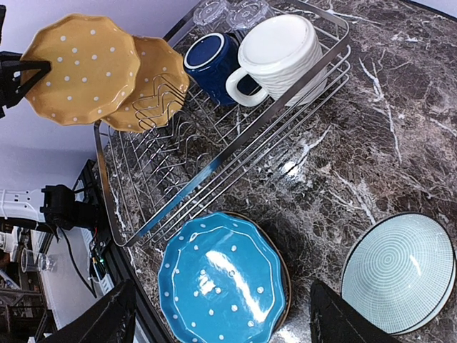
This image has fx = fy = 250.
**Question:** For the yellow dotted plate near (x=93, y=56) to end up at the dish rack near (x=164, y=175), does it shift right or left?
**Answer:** right

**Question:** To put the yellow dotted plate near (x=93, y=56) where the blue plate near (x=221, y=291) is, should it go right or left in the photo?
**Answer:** right

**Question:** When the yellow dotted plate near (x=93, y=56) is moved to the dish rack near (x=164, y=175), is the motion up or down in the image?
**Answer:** down

